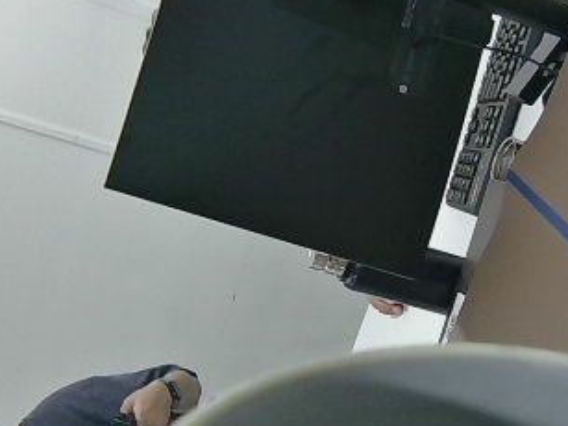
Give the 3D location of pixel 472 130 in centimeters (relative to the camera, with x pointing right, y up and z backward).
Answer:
(26.7, 11.7, -119.6)

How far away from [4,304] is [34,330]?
12.3 cm

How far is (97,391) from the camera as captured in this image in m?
2.093

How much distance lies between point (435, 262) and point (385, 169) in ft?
0.522

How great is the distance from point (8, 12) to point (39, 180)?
501mm

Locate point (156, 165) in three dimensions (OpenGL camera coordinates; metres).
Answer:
(-0.116, 0.043, -0.806)

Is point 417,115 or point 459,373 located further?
point 417,115

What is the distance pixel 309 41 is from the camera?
2.738 feet

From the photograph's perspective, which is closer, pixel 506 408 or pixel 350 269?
pixel 506 408

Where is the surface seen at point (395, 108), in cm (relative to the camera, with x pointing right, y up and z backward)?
(11.1, 10.4, -85.1)

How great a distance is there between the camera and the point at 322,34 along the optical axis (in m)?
0.837

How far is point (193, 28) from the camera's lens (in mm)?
813

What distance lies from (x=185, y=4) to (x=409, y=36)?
22.1cm

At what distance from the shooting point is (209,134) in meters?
0.814

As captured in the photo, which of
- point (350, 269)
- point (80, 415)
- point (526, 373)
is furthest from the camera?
point (80, 415)

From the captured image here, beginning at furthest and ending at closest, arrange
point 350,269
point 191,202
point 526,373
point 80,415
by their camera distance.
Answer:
point 80,415
point 350,269
point 191,202
point 526,373

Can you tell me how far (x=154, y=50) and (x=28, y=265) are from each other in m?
2.127

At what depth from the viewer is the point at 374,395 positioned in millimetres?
164

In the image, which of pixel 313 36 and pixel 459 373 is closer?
pixel 459 373

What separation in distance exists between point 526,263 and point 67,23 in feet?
7.106

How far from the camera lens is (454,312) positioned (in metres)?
0.919

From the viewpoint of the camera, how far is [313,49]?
835 mm

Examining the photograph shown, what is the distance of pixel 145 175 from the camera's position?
804mm
